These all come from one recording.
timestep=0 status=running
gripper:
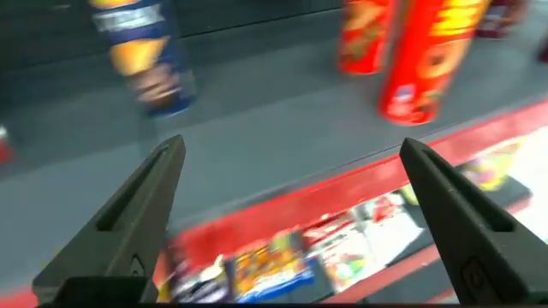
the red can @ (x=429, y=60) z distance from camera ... 283 mm
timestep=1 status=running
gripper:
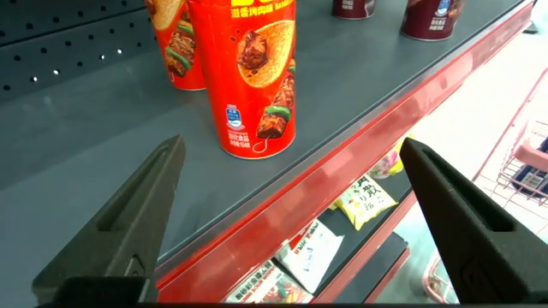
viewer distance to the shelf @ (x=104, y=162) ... 234 mm
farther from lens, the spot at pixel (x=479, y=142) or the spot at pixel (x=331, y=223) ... the spot at pixel (x=479, y=142)
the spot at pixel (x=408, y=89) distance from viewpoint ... 290 mm
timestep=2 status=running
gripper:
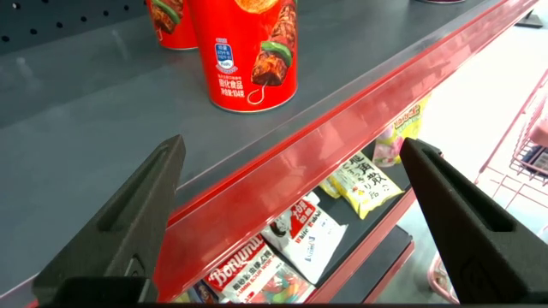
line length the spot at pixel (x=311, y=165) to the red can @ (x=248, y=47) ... 84 mm
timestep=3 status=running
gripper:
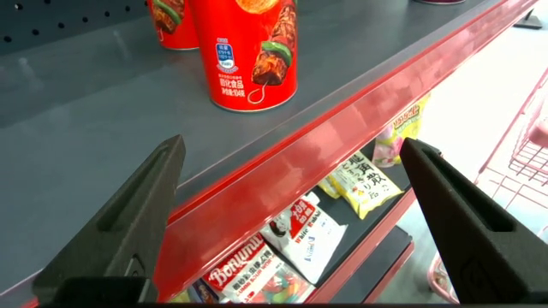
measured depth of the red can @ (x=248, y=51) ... 166 mm
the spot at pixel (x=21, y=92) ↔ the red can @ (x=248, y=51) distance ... 211 mm
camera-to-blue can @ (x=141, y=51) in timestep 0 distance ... 313 mm
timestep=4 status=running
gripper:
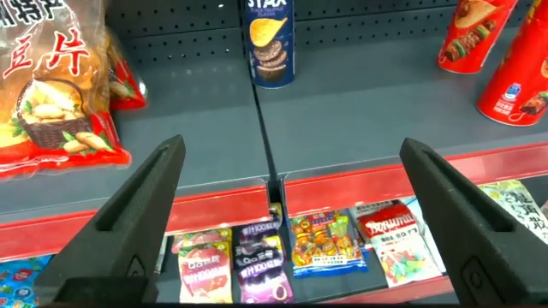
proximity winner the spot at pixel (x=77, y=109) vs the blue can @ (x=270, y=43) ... the spot at pixel (x=77, y=109)
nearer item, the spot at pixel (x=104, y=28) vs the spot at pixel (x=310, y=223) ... the spot at pixel (x=104, y=28)
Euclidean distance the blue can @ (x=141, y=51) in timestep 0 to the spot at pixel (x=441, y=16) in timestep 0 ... 306 mm
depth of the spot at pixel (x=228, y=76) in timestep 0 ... 444 mm
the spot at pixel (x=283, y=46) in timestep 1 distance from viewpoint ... 172 mm
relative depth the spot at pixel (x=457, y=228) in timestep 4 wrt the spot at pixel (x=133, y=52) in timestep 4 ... -385 mm
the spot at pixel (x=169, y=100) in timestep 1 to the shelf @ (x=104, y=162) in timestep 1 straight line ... 93 mm
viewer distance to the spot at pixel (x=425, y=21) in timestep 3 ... 303 mm
